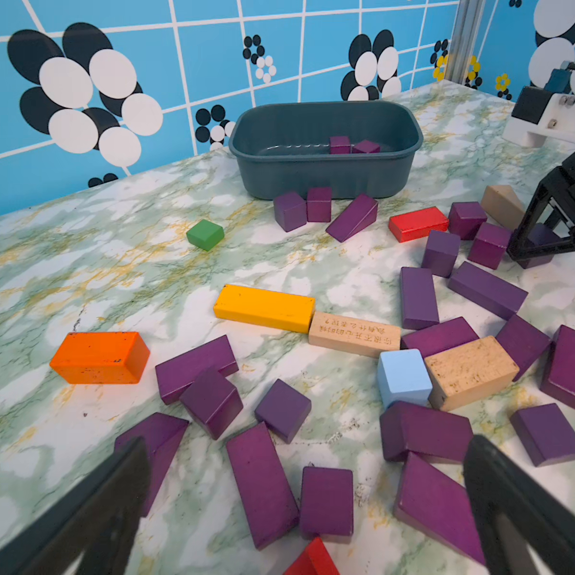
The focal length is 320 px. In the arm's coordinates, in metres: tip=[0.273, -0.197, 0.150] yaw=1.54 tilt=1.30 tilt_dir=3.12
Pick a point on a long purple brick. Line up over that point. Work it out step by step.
Long purple brick: pixel (262, 484)
Going straight down, the gripper lands at: (309, 538)
Gap right in the image ≈ -0.029 m
Gap up in the image ≈ 0.028 m
Image right, in the arm's axes = (cos(yaw), sin(yaw)) = (cos(1.54), sin(1.54)) = (0.031, 1.000)
Image up, in the arm's axes = (-sin(yaw), cos(yaw)) = (-1.000, 0.031)
Move = gap right × image right + gap up × image up = -0.029 × (0.031, 1.000) + 0.028 × (-1.000, 0.031) = (-0.029, -0.028) m
Goal = tip + move = (0.273, -0.197) + (-0.029, -0.028) = (0.244, -0.225) m
Length of the move = √((-0.029)² + (-0.028)²) = 0.040 m
Lined up already (within 0.02 m)? 0.040 ≥ 0.02, so no
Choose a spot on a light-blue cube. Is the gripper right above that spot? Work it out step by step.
Light-blue cube: pixel (405, 377)
Going straight down, the gripper lands at: (309, 538)
Gap right in the image ≈ 0.070 m
Gap up in the image ≈ 0.083 m
Image right, in the arm's axes = (cos(yaw), sin(yaw)) = (cos(1.54), sin(1.54)) = (0.031, 1.000)
Image up, in the arm's axes = (-sin(yaw), cos(yaw)) = (-1.000, 0.031)
Move = gap right × image right + gap up × image up = 0.070 × (0.031, 1.000) + 0.083 × (-1.000, 0.031) = (-0.081, 0.073) m
Goal = tip + move = (0.273, -0.197) + (-0.081, 0.073) = (0.192, -0.124) m
Length of the move = √((-0.081)² + 0.073²) = 0.109 m
Lined up (within 0.02 m)? 0.109 ≥ 0.02, so no
